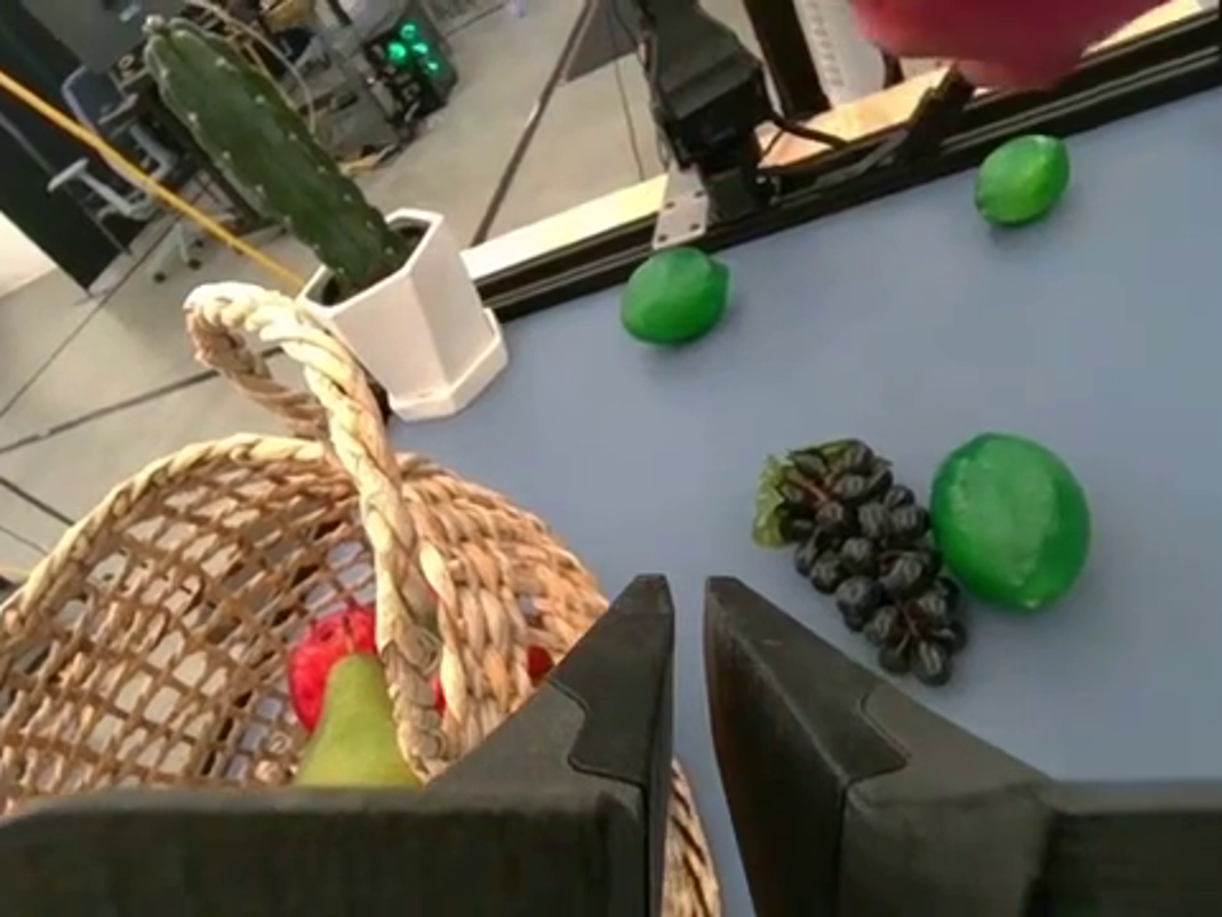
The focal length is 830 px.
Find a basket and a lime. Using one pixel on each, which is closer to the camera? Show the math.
Basket: at (113, 689), depth ≈ 40.3 cm
Lime: at (673, 304), depth ≈ 61.3 cm
Compare the depths: 40.3 < 61.3
Closer to the camera: basket
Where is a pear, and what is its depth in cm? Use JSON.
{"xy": [350, 755], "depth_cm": 39.9}
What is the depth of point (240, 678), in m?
0.467
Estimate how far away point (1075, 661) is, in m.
0.358
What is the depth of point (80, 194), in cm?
496.5
